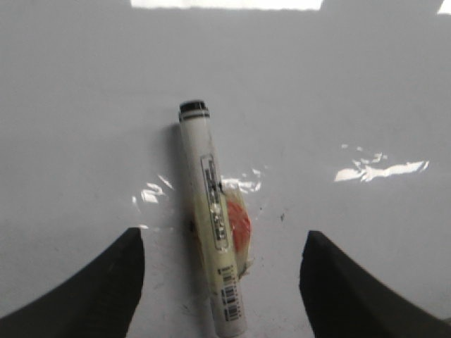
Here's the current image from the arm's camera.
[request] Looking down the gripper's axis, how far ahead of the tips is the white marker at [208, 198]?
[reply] Approx. 0.051 m.
